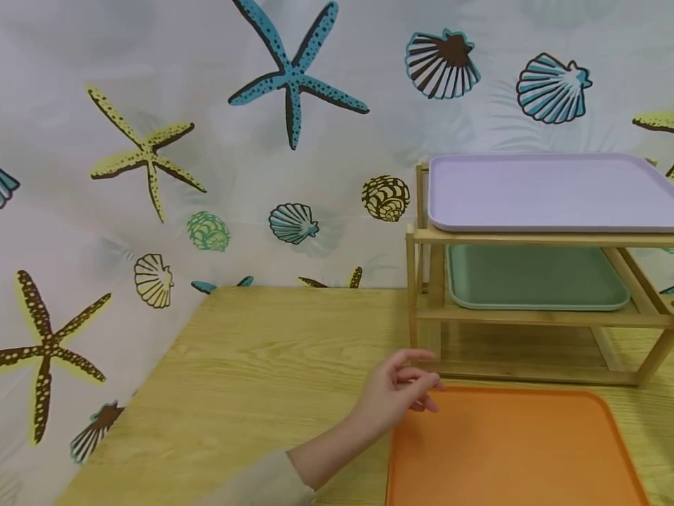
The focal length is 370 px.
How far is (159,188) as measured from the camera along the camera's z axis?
0.66 metres

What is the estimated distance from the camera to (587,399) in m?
0.48

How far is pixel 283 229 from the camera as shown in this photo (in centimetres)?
70.5

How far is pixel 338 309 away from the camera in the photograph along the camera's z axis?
737mm

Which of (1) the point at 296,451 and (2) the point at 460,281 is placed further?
(2) the point at 460,281

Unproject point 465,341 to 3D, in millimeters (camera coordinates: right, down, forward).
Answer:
(215, 165, 601)

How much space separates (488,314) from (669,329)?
23.5 centimetres

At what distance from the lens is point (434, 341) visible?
609 mm

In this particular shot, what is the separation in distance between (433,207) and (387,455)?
379mm

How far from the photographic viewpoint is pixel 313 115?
53.4 centimetres

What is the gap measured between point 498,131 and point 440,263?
23.5 centimetres

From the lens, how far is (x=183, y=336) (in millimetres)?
758

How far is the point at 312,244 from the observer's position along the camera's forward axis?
2.395 feet

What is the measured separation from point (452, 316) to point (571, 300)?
0.16 m

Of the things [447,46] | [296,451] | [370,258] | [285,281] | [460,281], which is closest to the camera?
[296,451]

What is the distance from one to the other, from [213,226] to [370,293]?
336mm

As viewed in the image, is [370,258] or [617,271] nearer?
[617,271]

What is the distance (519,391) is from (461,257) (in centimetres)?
23.1

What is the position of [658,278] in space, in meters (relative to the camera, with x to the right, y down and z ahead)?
(0.566, 0.050, 0.580)

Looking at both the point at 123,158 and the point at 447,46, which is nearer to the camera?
the point at 447,46

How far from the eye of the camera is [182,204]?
706mm

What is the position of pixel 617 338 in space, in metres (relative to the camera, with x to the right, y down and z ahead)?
(0.474, 0.162, 0.569)

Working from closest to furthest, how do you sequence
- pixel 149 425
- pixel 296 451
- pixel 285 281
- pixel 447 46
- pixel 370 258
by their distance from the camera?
pixel 296 451 → pixel 447 46 → pixel 149 425 → pixel 370 258 → pixel 285 281
